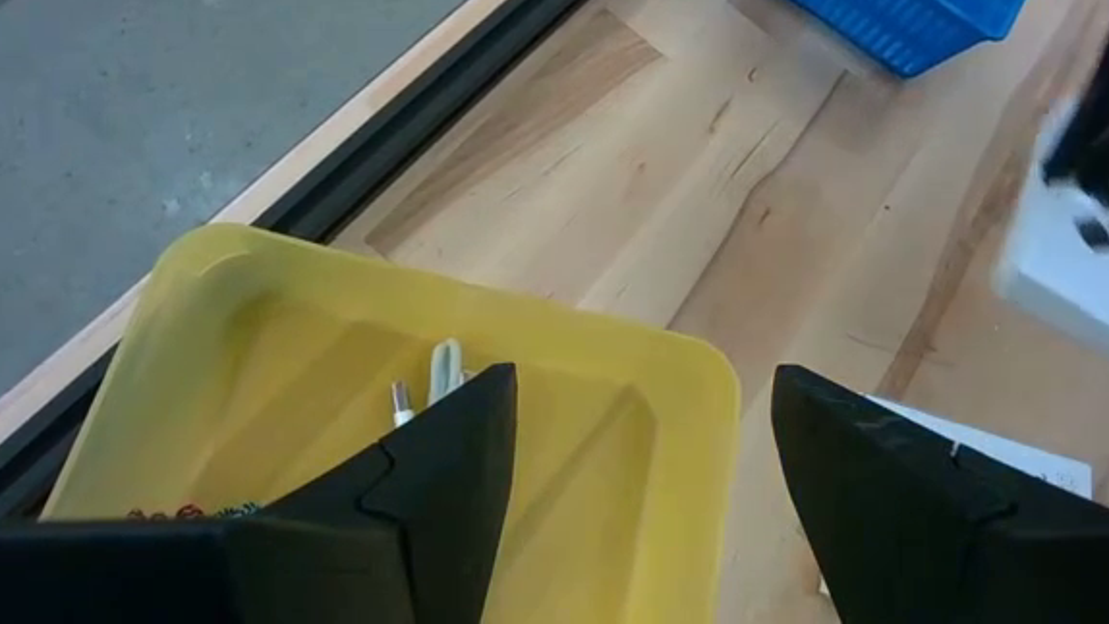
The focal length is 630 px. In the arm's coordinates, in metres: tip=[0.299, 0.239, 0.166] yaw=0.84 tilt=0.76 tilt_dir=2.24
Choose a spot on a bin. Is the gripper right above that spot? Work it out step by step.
Bin: pixel (354, 393)
Going straight down, the gripper lands at: (556, 478)
Offset right in the picture ~ -0.081 m
Offset up in the picture ~ 0.031 m
Picture right, in the arm's axes = (cos(yaw), sin(yaw)) = (cos(0.84), sin(0.84)) = (0.667, 0.745)
Picture up, in the arm's axes = (-sin(yaw), cos(yaw)) = (-0.745, 0.667)
Move = offset right * picture right + offset up * picture up = -0.081 * (0.667, 0.745) + 0.031 * (-0.745, 0.667) = (-0.077, -0.040) m
Goal = tip + move = (0.299, 0.239) + (-0.077, -0.040) = (0.222, 0.199) m
Length of the move = sqrt((-0.077)**2 + (-0.040)**2) = 0.087 m
Lined up (within 0.02 m)? 0.087 >= 0.02, so no
